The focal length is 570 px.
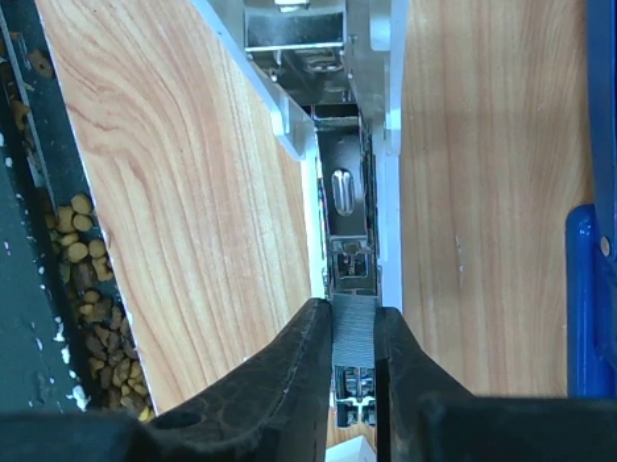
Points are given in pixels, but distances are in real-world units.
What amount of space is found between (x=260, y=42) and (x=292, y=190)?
0.10m

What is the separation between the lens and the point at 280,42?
0.275 feet

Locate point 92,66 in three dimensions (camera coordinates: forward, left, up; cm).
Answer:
(18.2, 6.5, 5.0)

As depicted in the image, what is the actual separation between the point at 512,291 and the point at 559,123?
0.06m

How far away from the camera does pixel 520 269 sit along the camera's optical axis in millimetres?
183

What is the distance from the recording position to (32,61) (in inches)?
7.95

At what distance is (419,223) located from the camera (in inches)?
7.20

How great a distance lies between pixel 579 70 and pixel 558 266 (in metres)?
0.06

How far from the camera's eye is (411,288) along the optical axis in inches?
7.48

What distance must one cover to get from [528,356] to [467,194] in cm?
6.4

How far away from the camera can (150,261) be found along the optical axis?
0.20m

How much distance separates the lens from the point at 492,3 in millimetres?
162

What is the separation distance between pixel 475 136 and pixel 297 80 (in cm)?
9.2

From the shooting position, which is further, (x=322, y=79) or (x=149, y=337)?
(x=149, y=337)

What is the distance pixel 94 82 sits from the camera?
183mm

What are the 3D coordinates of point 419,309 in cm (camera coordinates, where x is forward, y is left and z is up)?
(19.1, -3.9, -2.7)

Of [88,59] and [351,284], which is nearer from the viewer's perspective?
[351,284]

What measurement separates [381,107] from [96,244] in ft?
0.46

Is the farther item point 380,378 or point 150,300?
point 150,300

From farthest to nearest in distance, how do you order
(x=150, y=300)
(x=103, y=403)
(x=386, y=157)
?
(x=103, y=403)
(x=150, y=300)
(x=386, y=157)

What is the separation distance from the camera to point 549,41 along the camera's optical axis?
16.2 centimetres

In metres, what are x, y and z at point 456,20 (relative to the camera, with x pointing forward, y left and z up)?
(0.164, -0.044, 0.062)

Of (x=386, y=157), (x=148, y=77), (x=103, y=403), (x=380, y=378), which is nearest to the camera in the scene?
(x=380, y=378)
